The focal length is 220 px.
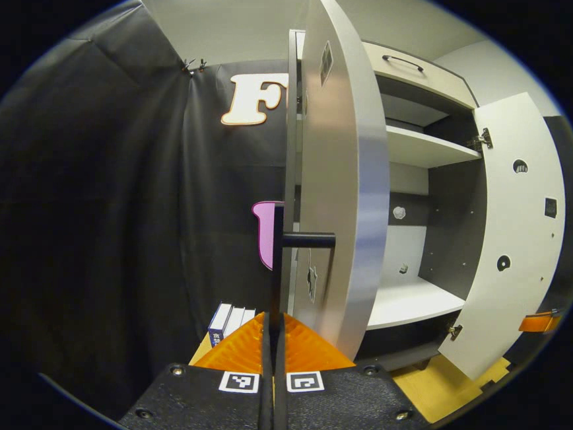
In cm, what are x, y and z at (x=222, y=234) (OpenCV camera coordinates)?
(-9.5, 3.2, 30.4)

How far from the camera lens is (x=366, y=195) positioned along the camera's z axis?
0.244ft

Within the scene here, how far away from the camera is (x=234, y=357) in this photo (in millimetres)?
70

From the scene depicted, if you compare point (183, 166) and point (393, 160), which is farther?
point (183, 166)

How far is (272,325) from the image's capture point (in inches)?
4.06

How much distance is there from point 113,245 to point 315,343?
0.264 metres

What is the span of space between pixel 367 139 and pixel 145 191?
0.280 m

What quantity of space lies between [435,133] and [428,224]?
13.1 cm

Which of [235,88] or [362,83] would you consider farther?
[235,88]

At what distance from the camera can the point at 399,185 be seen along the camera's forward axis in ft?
0.713

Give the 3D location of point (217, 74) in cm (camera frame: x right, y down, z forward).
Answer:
(-11.9, -29.1, 28.7)

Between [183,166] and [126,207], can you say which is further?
[183,166]

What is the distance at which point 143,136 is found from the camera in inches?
8.89

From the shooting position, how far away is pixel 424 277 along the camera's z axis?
216mm

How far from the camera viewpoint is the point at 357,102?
0.235ft

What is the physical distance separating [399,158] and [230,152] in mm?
233

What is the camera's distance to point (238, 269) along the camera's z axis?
30.8 centimetres
